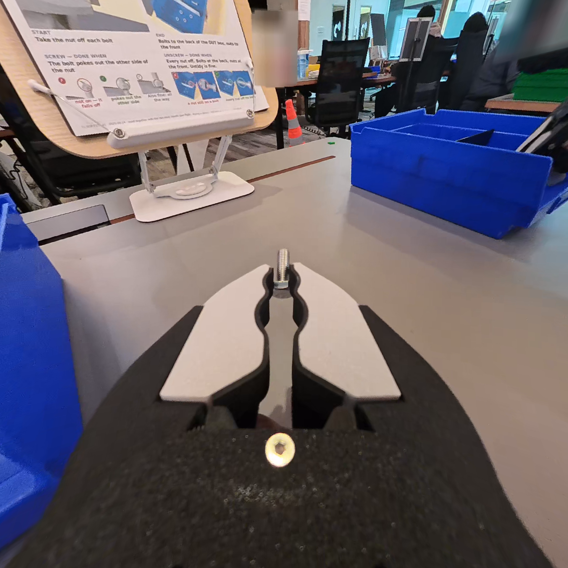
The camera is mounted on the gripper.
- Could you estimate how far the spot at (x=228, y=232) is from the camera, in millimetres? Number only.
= 369
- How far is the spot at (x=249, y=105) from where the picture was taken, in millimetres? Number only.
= 391
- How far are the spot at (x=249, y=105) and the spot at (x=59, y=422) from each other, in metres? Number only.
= 0.458
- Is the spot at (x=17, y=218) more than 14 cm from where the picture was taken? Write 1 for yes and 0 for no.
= 1
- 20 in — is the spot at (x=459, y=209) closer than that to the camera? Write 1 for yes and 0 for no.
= 1
